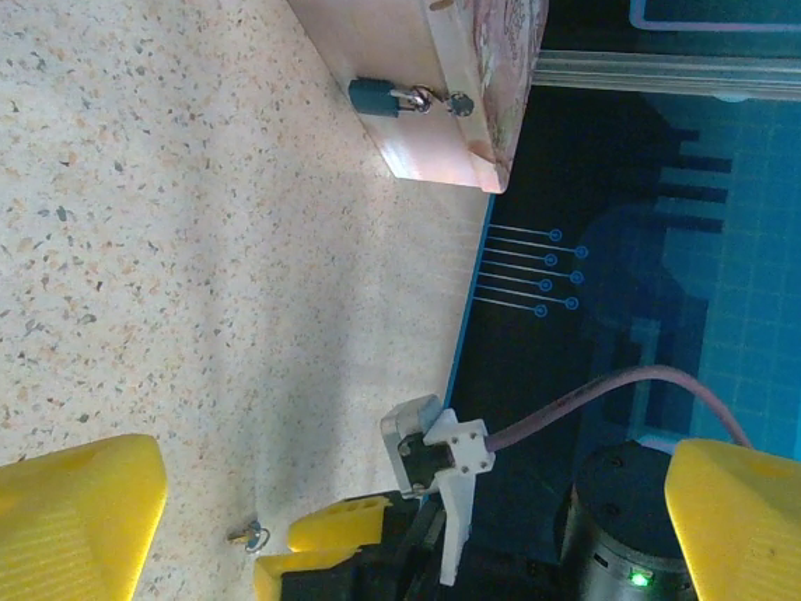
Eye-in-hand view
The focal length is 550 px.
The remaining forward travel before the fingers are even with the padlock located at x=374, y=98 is 24.6cm.
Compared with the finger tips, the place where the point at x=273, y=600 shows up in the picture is lower.
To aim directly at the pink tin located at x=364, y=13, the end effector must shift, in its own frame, up.
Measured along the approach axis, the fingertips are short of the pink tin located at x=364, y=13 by 21.1cm.
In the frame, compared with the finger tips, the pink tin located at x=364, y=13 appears higher.
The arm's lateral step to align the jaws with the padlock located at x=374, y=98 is 2.3cm left.
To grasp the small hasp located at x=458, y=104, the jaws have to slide right.
